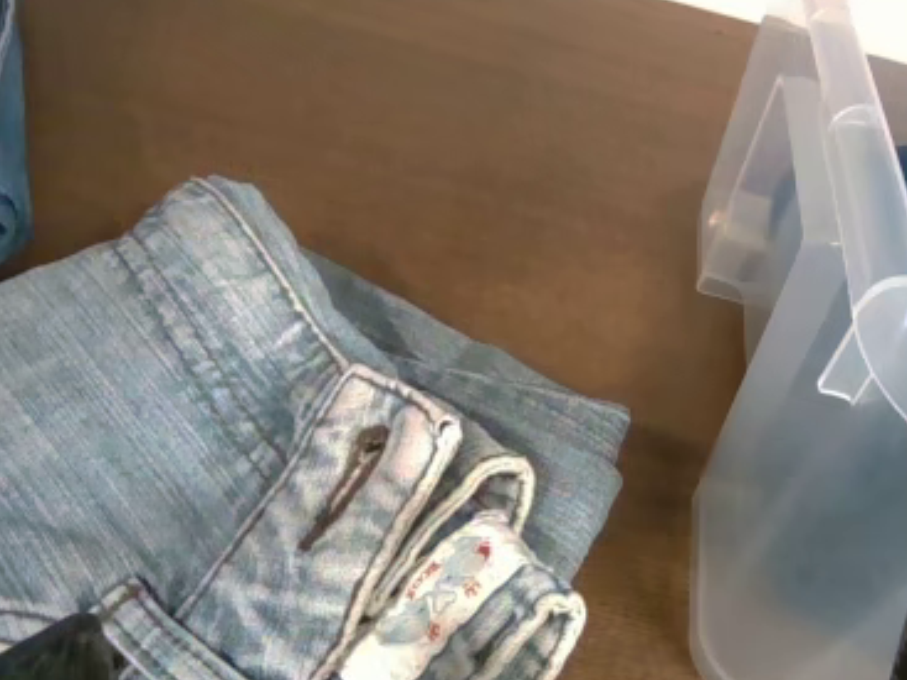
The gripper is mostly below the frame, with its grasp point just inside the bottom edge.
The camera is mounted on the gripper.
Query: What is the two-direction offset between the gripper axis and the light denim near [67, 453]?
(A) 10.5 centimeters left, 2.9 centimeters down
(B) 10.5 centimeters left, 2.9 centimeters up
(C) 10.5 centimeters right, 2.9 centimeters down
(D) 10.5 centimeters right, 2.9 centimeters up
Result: A
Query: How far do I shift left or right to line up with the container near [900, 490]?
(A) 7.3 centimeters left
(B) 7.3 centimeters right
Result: B
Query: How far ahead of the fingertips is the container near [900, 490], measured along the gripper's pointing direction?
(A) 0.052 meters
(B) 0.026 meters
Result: A
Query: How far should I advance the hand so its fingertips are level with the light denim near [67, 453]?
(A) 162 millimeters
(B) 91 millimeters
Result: B
